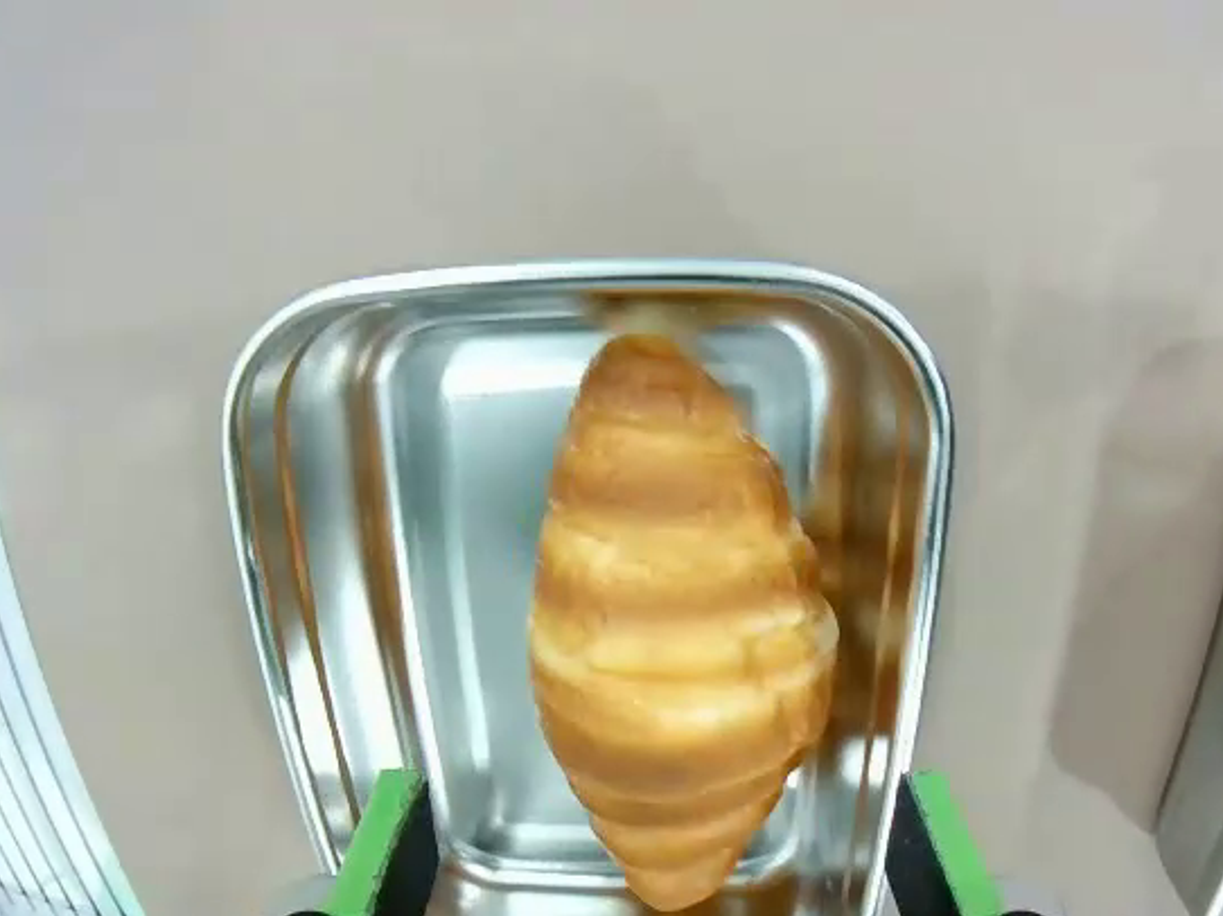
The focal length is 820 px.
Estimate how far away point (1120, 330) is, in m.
0.172
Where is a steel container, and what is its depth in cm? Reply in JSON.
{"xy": [310, 589], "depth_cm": 15.9}
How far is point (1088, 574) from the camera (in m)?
0.196
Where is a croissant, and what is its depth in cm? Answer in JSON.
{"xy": [675, 621], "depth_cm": 15.5}
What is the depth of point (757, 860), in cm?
22.3
